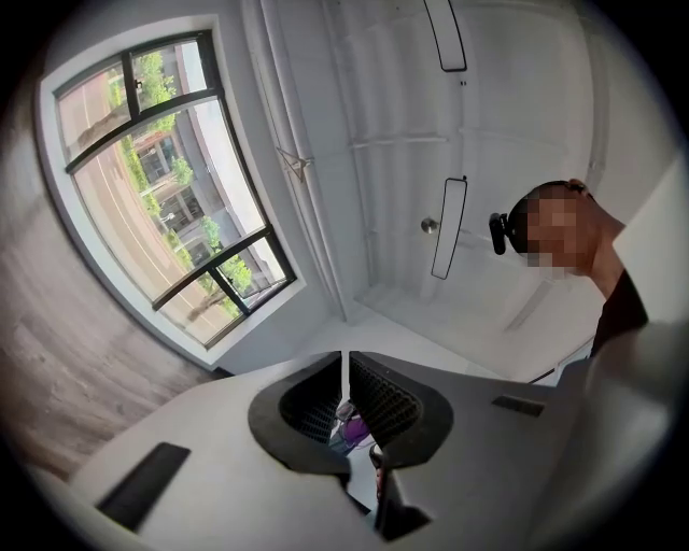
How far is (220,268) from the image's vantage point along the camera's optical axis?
1.629 metres

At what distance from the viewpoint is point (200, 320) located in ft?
5.279

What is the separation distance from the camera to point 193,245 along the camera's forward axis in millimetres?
1332

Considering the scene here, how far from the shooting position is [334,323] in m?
2.855

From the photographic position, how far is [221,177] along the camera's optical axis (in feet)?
4.276

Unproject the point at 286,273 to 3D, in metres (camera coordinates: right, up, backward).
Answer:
(-0.813, -0.001, -2.273)

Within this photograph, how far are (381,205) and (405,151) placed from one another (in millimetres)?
839

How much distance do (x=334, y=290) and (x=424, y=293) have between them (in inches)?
64.90

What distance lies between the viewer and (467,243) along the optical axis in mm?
1761

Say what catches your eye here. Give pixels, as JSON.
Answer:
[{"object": "window", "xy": [160, 183]}]

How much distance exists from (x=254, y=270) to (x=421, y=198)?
2360 mm

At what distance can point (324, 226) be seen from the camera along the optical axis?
1.549 meters

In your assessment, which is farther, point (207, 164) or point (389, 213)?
point (389, 213)

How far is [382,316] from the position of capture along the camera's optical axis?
2776 mm

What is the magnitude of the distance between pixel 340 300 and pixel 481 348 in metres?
2.369

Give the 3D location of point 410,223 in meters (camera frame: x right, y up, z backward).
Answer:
(0.970, 0.730, -2.194)

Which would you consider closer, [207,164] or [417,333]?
[207,164]

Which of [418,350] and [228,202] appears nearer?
[228,202]
